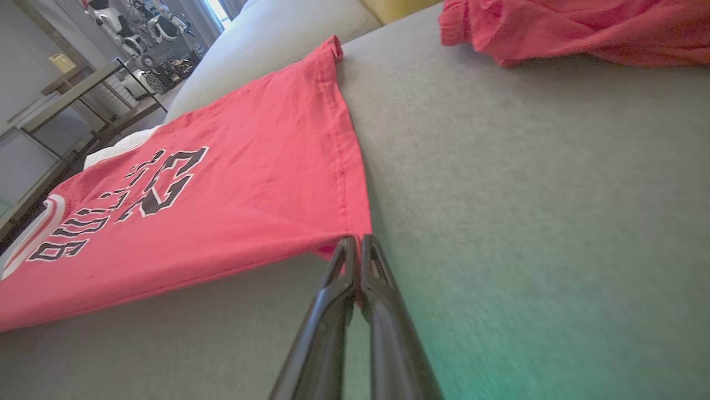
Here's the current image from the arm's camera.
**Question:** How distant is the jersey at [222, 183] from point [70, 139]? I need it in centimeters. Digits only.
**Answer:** 285.1

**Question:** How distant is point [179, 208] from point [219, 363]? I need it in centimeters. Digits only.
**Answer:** 12.1

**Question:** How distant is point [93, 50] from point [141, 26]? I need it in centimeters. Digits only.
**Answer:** 63.1

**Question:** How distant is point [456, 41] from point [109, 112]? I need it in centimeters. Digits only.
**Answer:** 349.9

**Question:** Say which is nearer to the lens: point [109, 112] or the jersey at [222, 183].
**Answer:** jersey at [222, 183]

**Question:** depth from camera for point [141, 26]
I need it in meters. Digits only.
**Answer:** 2.644

